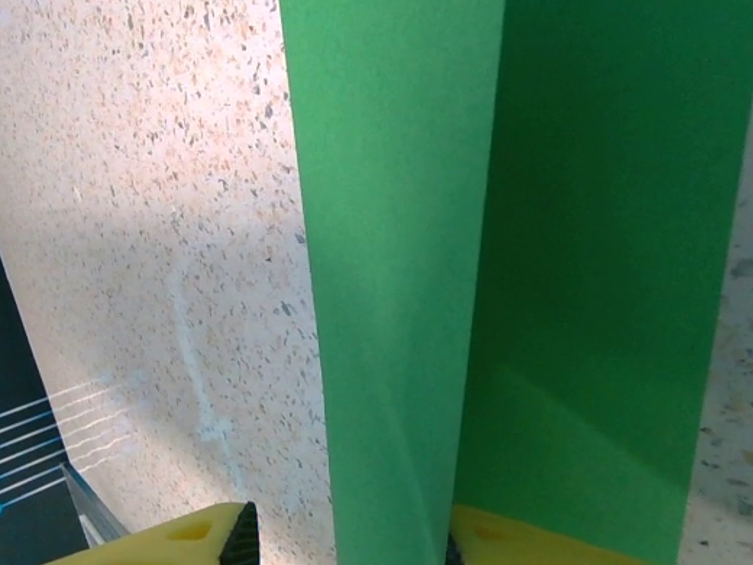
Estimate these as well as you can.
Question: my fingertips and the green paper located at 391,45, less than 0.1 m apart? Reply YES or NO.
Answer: YES

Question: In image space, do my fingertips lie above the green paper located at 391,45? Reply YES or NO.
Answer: NO

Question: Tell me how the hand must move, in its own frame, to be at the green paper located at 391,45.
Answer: 0.007 m right, 0.072 m up, 0.019 m forward

